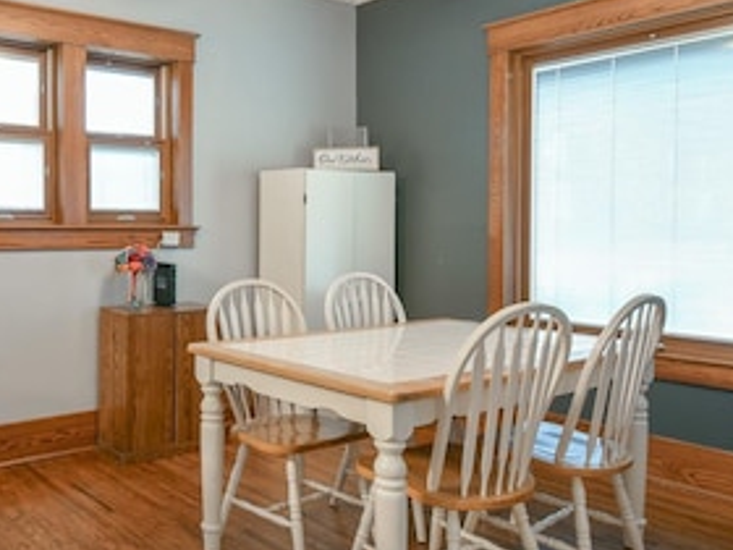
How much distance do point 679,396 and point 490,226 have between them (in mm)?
1231

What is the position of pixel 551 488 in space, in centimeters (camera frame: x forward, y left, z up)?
(356, -75, -93)

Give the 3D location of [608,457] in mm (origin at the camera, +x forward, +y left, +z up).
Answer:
(2631, -724, -574)

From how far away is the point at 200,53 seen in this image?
4068 millimetres

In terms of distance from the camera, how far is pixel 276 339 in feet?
8.96

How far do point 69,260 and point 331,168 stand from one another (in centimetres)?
174

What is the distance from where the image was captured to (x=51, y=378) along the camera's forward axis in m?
3.45

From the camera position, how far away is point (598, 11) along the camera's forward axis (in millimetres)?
3966

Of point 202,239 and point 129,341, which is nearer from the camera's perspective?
point 129,341

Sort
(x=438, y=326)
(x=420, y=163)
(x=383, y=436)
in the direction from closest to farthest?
1. (x=383, y=436)
2. (x=438, y=326)
3. (x=420, y=163)

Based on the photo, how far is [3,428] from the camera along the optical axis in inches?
128

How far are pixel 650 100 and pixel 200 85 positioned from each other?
2313 mm

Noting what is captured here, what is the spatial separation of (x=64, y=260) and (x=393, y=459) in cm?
223

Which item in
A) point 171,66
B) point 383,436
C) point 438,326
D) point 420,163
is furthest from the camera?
point 420,163

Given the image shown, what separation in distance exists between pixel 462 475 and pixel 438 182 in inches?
108

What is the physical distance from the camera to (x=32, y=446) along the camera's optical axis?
3372mm

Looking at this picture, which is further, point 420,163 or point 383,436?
point 420,163

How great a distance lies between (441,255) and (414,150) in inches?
26.8

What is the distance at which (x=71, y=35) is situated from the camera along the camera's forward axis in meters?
3.42

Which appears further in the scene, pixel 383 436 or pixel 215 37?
pixel 215 37

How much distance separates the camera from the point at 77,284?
3.55 m

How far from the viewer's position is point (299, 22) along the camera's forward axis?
4.64 metres

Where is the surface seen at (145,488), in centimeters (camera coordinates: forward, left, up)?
(316, 100, -96)
